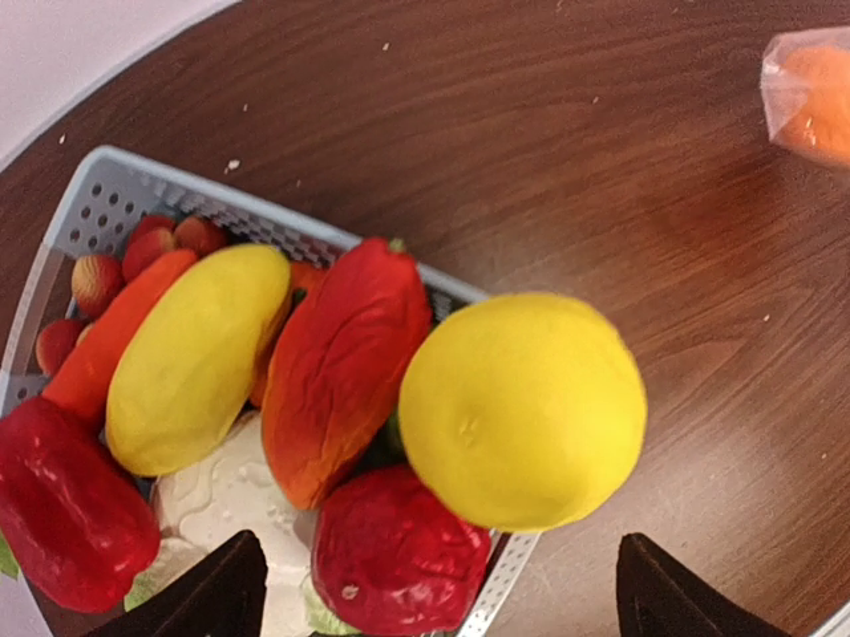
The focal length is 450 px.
(1) For the round yellow fruit at pixel (523, 398), the stationary target, which direction must the yellow mango at pixel (187, 368) be moved horizontally in the image?
Solution: right
(2) Hey, quick question: would the round yellow fruit at pixel (523, 398) be too wide for the gripper if the fingers open to 14 cm? Return a boolean.
Solution: false
